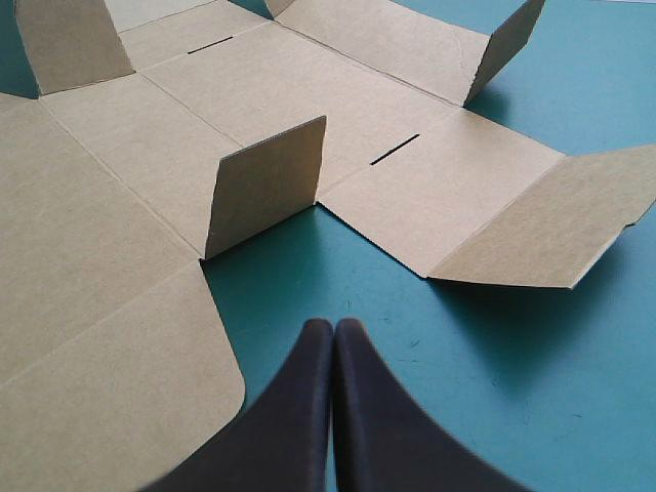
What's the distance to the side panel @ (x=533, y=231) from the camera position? ~31.3 centimeters
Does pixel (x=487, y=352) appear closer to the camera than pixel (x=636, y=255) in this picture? yep
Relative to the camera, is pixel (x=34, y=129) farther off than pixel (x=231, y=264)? yep
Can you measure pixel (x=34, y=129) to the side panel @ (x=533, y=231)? ~40.2 centimeters
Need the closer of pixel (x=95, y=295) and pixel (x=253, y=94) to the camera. pixel (x=95, y=295)
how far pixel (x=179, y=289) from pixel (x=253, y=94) ~23.0 centimeters
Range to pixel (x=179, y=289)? ~31.5 centimeters
